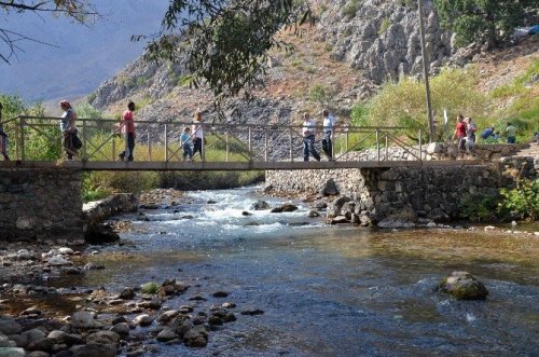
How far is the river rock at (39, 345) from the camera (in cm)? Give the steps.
Edge pixels: (29, 343), (54, 345)
Real span ≈ 26.4 cm
Span in pixels = sqrt((54 - 29)^2 + (345 - 343)^2) = 25 px
Focal length ≈ 600 px
Depth = focal length * real span / span in pixels = 600 * 26.4 / 25 = 633.6 cm
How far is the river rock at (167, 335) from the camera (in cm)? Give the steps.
Edge pixels: (156, 336), (177, 336)
Real span ≈ 25.0 cm
Span in pixels = 177 - 156 = 21 px
Depth = focal length * real span / span in pixels = 600 * 25.0 / 21 = 714.3 cm
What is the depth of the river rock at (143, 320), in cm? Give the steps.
Edge pixels: (133, 321), (152, 318)
Real span ≈ 24.7 cm
Span in pixels = sqrt((152 - 133)^2 + (321 - 318)^2) = 19 px
Depth = focal length * real span / span in pixels = 600 * 24.7 / 19 = 780.0 cm
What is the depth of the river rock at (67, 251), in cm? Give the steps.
Edge pixels: (58, 251), (74, 251)
Real span ≈ 36.4 cm
Span in pixels = 74 - 58 = 16 px
Depth = focal length * real span / span in pixels = 600 * 36.4 / 16 = 1365.0 cm
